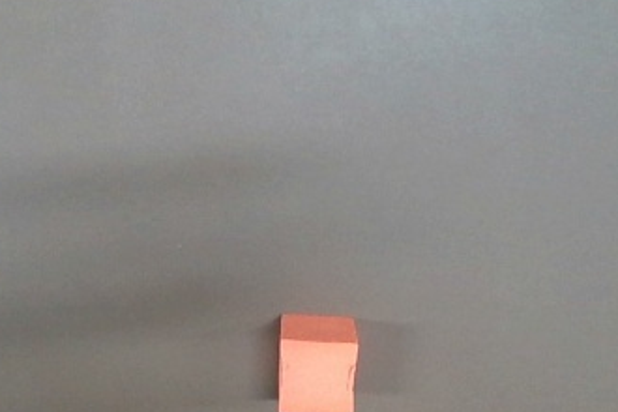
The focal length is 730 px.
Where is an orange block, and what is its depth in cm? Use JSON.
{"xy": [319, 345], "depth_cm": 55.5}
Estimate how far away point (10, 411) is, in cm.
64.3
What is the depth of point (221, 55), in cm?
56.4
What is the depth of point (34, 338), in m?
0.626
